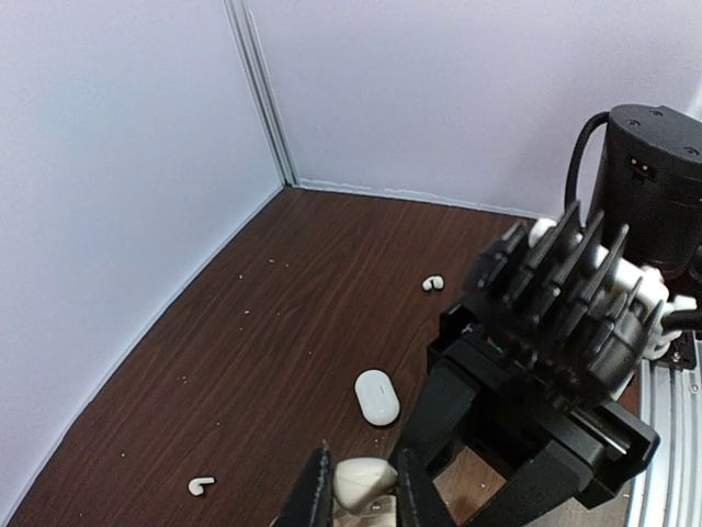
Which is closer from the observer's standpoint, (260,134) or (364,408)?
(364,408)

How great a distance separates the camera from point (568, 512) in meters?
0.263

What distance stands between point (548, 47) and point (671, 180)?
469 millimetres

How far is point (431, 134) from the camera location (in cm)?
61.7

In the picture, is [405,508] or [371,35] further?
[371,35]

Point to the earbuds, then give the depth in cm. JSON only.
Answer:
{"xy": [432, 283], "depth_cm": 50.7}

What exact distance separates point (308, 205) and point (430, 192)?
0.796ft

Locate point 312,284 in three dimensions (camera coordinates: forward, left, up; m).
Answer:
(0.555, 0.073, -0.016)

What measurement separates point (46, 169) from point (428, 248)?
0.584 meters

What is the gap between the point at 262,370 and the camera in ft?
1.496

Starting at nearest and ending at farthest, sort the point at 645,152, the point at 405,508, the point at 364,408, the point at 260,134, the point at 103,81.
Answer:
the point at 405,508, the point at 645,152, the point at 364,408, the point at 103,81, the point at 260,134

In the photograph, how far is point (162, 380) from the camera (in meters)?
0.468

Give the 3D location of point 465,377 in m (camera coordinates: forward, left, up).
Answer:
(0.128, -0.039, -0.037)

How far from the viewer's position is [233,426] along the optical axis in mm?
402

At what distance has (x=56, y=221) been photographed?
1.312 feet

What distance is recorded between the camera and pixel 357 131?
2.253 feet

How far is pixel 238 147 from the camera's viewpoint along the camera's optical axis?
695 mm

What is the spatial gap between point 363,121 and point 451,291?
37.5cm
